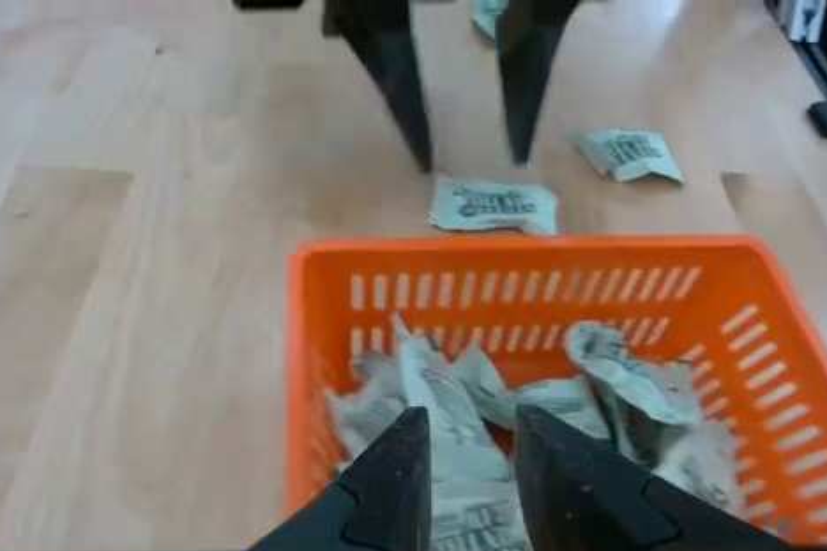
Is the orange bin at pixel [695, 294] less than 80 mm away from the gripper tips or not? True or false?
false
